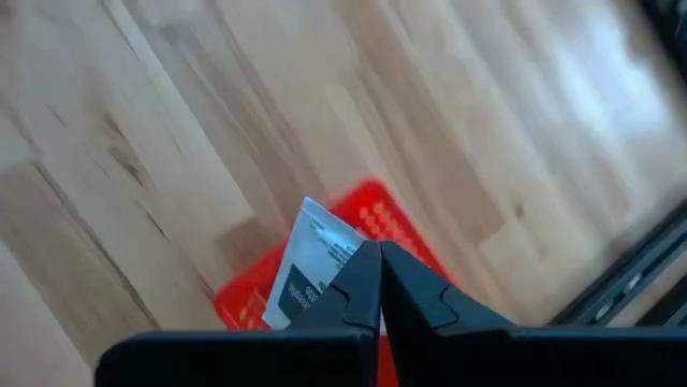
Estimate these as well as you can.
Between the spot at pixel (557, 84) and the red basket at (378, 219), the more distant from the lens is the spot at pixel (557, 84).
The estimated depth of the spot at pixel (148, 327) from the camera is 0.225 meters.
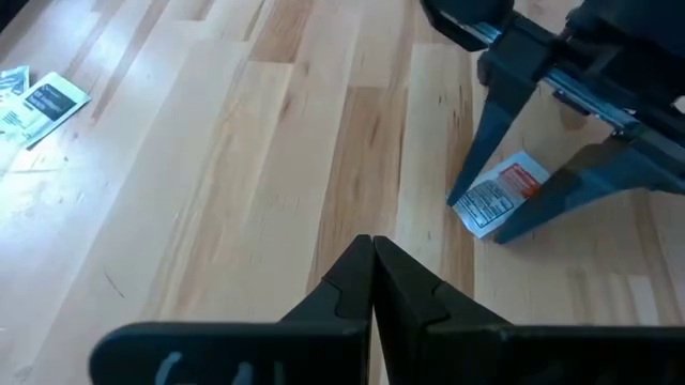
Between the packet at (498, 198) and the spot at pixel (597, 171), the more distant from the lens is the packet at (498, 198).
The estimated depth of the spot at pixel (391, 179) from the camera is 0.214 meters.
